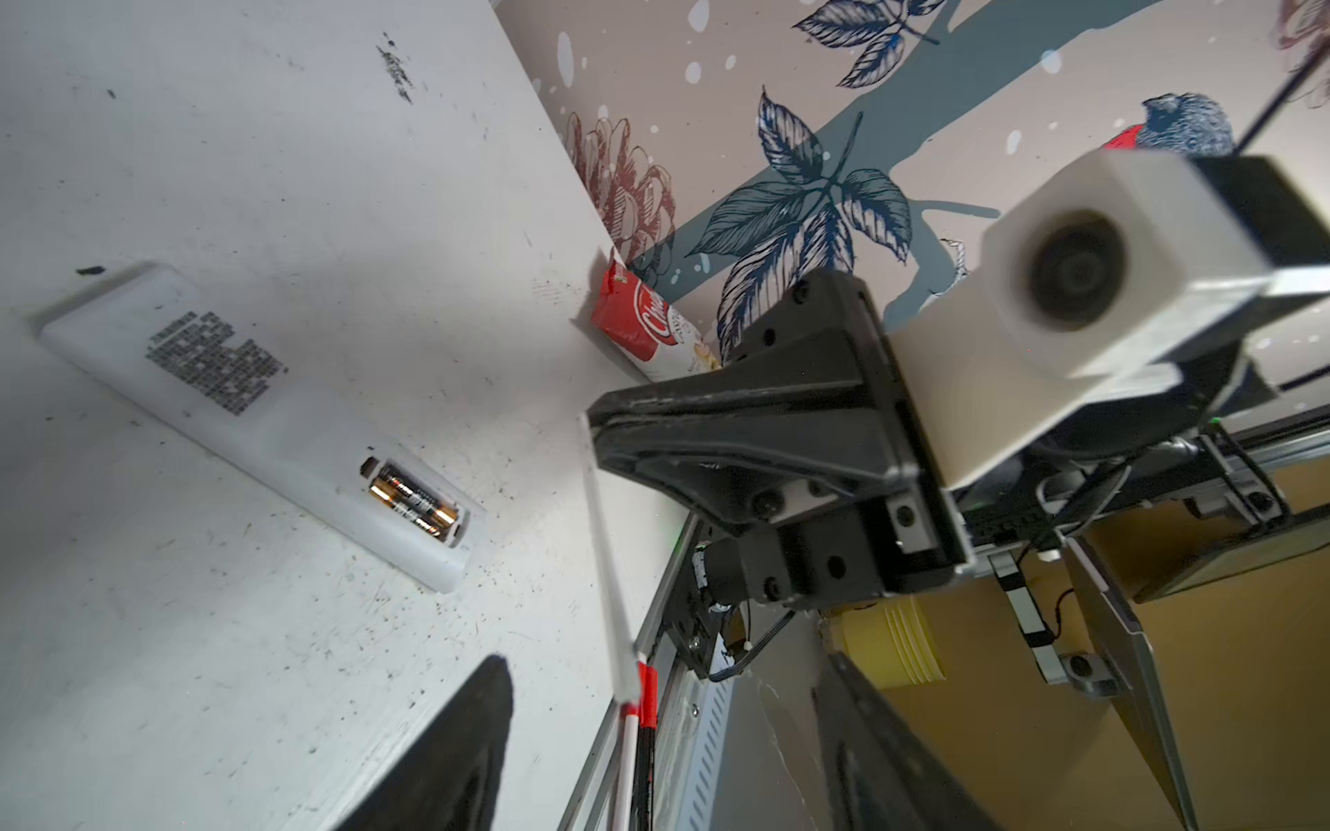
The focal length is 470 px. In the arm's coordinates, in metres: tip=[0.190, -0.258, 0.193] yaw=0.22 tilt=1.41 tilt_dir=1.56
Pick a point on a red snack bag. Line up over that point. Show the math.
Red snack bag: at (648, 330)
Where the gripper would land: (236, 802)
Error right in the picture ≈ 0.152 m
Error up in the picture ≈ 0.399 m
Picture right, in the arm's axes = (cos(yaw), sin(yaw)) = (cos(0.22), sin(0.22)) = (0.976, 0.218)
Picture up, in the arm's axes = (-sin(yaw), cos(yaw)) = (-0.218, 0.976)
Move = error right · picture right + error up · picture up = 0.152 · (0.976, 0.218) + 0.399 · (-0.218, 0.976) = (0.061, 0.423) m
Target = tip + move = (0.190, -0.258) + (0.061, 0.423) = (0.251, 0.165) m
Length of the move = √(0.061² + 0.423²) = 0.427 m
Lined up before the move (within 0.02 m)? 0.427 ≥ 0.02, so no
